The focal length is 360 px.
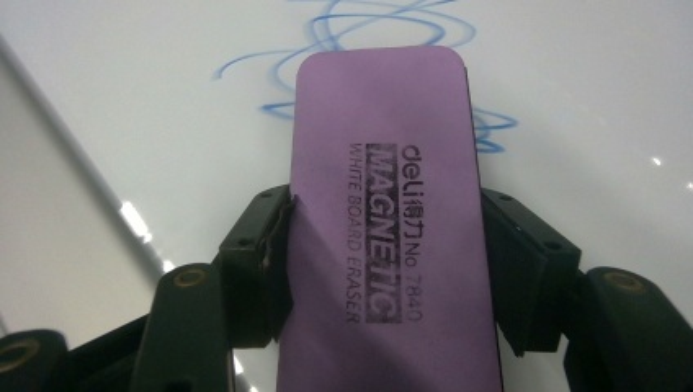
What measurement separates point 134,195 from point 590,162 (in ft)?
0.541

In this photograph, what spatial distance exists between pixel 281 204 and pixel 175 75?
0.098 meters

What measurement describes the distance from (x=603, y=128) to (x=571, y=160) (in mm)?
19

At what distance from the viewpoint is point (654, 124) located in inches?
5.06

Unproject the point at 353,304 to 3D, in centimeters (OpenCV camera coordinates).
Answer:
(0.2, 2.4, 7.8)

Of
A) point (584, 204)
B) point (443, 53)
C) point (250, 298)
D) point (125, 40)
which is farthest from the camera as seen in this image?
point (125, 40)

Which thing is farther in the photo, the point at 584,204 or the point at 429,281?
the point at 584,204

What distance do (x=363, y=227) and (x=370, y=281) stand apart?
1.2cm

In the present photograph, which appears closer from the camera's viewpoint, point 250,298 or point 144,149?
point 250,298

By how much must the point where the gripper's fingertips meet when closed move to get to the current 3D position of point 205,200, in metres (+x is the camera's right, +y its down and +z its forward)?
(-0.059, -0.005, 0.015)

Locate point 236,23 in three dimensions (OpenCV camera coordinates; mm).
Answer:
(-47, -74, 152)

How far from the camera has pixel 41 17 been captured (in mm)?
160

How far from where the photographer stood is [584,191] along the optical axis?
12.2 cm

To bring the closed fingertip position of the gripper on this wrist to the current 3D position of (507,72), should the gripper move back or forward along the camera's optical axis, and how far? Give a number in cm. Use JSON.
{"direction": "forward", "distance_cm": 2.5}

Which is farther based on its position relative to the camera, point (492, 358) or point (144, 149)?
point (144, 149)

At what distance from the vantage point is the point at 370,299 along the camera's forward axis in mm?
78

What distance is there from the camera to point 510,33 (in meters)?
0.143

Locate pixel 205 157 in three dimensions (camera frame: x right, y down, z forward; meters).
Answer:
(-0.053, -0.014, 0.133)

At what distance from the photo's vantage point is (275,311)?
0.240 feet

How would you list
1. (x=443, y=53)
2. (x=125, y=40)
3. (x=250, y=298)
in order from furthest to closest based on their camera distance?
1. (x=125, y=40)
2. (x=443, y=53)
3. (x=250, y=298)

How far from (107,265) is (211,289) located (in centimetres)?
8.6

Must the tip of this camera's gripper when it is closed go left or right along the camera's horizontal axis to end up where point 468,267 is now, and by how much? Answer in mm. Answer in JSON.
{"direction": "right", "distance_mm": 18}

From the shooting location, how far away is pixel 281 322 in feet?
0.252

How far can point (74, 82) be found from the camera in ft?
0.484

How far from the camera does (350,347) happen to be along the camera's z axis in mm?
75

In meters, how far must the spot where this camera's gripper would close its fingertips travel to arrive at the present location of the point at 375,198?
0.030

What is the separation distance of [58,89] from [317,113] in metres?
0.129
